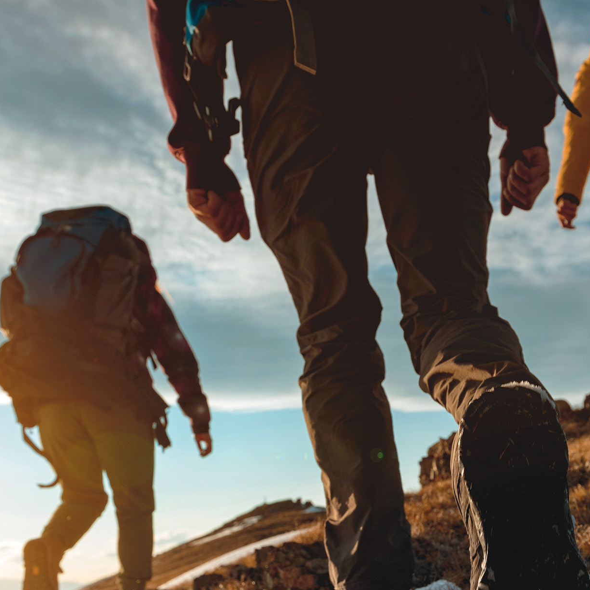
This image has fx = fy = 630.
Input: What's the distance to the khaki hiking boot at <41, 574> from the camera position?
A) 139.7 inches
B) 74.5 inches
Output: B) 74.5 inches
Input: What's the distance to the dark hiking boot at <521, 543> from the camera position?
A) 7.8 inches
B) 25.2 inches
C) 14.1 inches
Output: B) 25.2 inches
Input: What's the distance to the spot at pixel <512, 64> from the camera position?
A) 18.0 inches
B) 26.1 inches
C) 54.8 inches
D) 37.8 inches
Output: D) 37.8 inches
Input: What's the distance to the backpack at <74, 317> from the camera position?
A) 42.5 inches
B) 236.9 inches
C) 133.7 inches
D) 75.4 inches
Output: D) 75.4 inches
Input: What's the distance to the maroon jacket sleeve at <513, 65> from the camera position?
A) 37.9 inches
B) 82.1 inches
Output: A) 37.9 inches
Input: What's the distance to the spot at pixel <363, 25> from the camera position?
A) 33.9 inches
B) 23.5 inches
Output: A) 33.9 inches
